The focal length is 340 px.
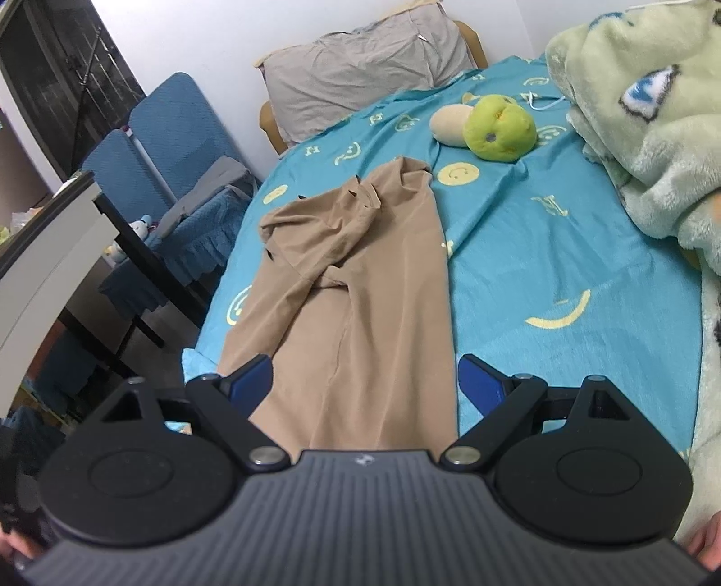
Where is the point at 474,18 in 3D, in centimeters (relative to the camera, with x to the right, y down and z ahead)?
(40.2, -97.2, 92.2)

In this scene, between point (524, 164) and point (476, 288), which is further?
point (524, 164)

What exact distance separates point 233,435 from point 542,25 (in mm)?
1388

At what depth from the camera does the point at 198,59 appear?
3.292 feet

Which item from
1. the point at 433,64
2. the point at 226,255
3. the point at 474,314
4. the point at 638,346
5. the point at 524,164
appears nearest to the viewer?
the point at 638,346

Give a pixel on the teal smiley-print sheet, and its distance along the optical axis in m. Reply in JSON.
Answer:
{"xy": [541, 253], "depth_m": 0.311}

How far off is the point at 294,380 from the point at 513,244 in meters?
0.270

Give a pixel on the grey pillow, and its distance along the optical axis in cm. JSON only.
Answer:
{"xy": [361, 68], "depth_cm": 89.0}

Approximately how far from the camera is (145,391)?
0.071 meters

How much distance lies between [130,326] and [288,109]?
1623mm

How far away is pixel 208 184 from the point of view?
1.153m

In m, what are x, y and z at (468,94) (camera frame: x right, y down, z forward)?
(0.266, -0.483, 0.753)

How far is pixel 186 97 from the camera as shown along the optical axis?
1082 mm

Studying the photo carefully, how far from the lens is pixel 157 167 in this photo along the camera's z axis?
47.65 inches

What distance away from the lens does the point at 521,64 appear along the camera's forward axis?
2.607 feet

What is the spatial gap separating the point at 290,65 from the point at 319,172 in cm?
51.6

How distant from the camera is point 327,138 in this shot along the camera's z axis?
0.902 m

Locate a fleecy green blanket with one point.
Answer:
(654, 135)

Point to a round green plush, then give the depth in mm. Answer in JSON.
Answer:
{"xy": [500, 129], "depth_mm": 444}

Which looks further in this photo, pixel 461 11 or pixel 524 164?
pixel 461 11

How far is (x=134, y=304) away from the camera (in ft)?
3.866
